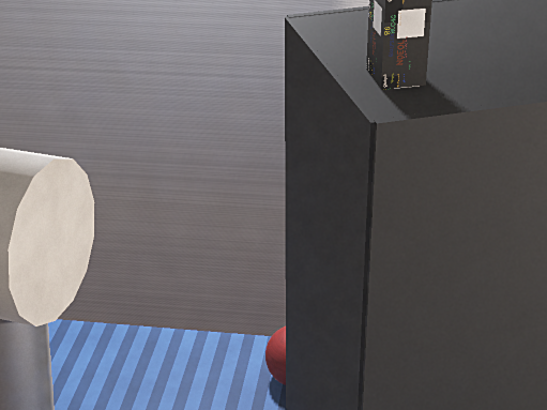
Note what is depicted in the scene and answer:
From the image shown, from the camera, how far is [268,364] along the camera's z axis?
1.23m

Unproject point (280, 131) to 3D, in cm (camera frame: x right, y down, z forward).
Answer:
(1.1, -11.5, 156.5)

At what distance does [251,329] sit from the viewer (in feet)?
5.79

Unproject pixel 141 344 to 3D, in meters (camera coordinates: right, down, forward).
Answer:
(-0.175, 0.184, 1.320)

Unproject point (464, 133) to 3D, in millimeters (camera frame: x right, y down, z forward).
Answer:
(146, -55, 782)

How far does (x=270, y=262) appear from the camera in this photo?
1690 mm

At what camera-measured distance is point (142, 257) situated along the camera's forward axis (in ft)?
5.64

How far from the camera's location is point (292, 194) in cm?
103.0

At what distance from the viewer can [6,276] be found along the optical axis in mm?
558

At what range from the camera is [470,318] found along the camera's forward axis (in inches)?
34.53

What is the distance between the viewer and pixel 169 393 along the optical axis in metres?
1.23

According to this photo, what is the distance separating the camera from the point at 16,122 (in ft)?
5.32
